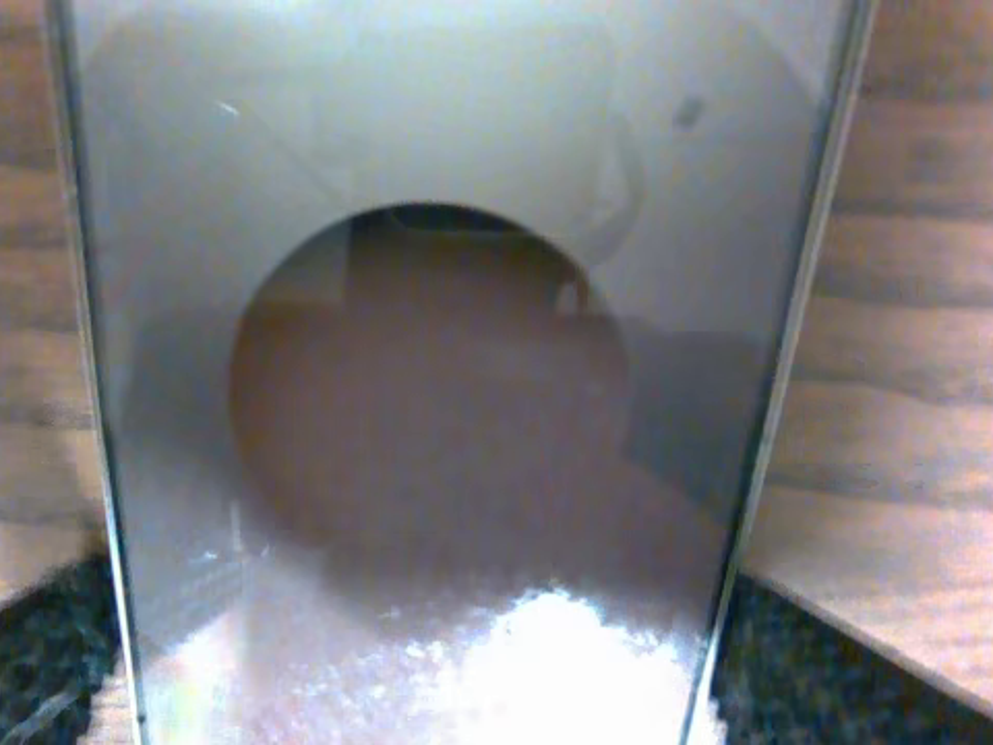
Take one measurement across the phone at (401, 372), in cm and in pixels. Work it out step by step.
Physical size: about 8.3 cm
Opposite edges: (92, 372), (787, 372)
Apparent size = 787 - 92 = 695 px
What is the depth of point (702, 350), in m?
0.078
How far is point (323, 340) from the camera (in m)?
0.077
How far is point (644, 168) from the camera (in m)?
0.070
